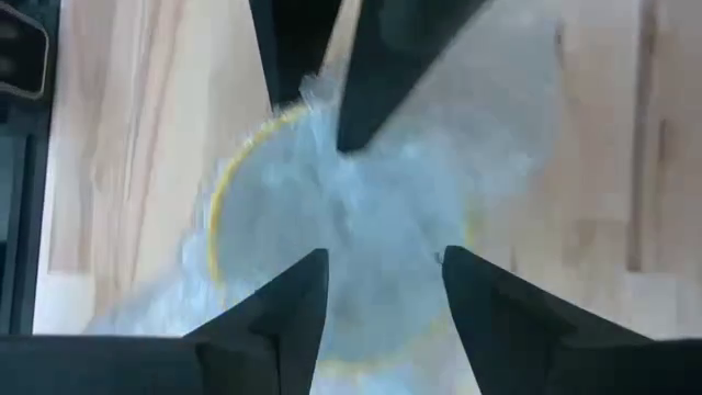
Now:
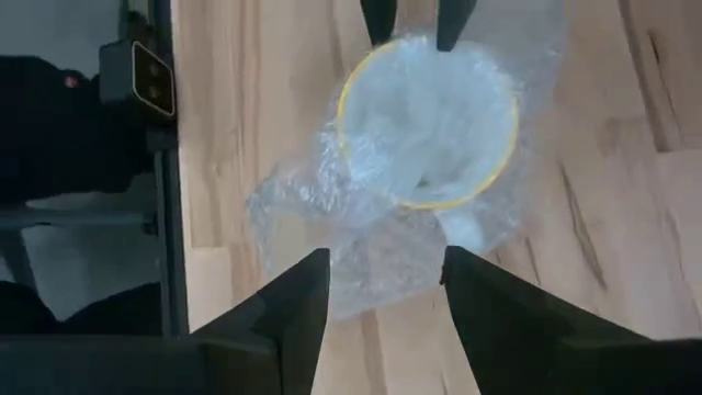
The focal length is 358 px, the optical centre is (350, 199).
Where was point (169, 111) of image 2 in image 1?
[34, 90]
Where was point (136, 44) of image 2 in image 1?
out of view
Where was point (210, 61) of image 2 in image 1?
[110, 28]
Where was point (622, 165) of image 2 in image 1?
[582, 277]
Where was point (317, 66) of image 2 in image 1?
[249, 68]
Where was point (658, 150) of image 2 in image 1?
[627, 268]
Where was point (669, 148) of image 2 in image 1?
[641, 265]
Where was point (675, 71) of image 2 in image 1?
[674, 178]
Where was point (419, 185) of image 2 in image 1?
hidden
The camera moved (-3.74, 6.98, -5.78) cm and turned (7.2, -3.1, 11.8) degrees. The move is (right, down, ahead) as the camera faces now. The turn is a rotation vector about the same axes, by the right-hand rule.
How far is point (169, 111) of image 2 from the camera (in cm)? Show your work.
Match in image 1: (34, 90)
Lens distortion: small
Without the rotation = (34, 90) rotated by (-7.2, 3.1, -11.8) degrees = (62, 201)
Parallax in x = 62 - 169 = -107 px
Pixels from centre = 62 - 350 = -288 px
Depth = (focal length · move right - pixels from centre · move ahead) / parallax = (358 · (-3.74) - (-288) · (-5.78)) / (-107) = (-1338.92 - 1664.64) / (-107) = -3003.56 / (-107) = 28.1 cm
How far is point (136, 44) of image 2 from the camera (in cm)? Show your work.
Match in image 1: out of view, so can't triangulate
Depth by eye ≈ 25.2 cm
